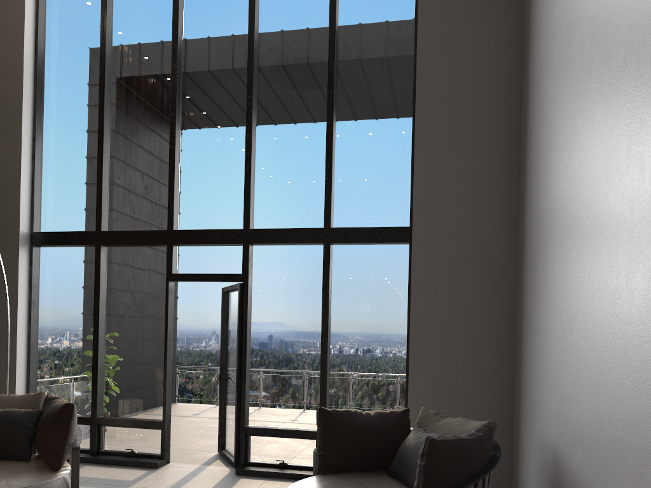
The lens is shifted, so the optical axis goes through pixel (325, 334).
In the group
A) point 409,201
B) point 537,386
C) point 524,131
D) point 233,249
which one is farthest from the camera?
point 233,249

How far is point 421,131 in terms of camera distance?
5.24m

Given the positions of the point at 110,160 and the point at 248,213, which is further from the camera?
the point at 110,160

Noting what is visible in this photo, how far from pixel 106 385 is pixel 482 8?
539 cm

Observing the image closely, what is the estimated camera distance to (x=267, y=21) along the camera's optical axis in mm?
5838

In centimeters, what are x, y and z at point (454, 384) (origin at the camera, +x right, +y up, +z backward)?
(120, -46, -518)

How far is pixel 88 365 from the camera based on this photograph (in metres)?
6.25

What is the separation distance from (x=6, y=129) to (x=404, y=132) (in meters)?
4.37

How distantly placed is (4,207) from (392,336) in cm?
451

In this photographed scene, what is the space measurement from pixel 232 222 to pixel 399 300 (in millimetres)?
1962

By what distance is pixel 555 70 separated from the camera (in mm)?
3537

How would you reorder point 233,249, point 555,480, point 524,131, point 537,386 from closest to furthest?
point 555,480
point 537,386
point 524,131
point 233,249

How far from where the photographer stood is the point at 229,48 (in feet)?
19.4

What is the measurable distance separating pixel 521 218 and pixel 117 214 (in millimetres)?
4250

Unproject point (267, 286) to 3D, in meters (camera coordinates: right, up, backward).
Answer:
(-0.60, 0.50, -5.83)

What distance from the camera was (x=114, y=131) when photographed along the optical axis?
619 cm

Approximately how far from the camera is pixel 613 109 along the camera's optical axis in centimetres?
229

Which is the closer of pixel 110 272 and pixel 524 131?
pixel 524 131

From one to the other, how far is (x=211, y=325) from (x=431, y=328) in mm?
19927

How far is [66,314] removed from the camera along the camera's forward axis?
6.31m

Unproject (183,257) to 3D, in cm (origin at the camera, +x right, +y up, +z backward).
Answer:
(-154, 84, -602)

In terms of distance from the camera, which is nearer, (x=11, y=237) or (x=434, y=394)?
(x=434, y=394)

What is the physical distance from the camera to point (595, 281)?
98.1 inches
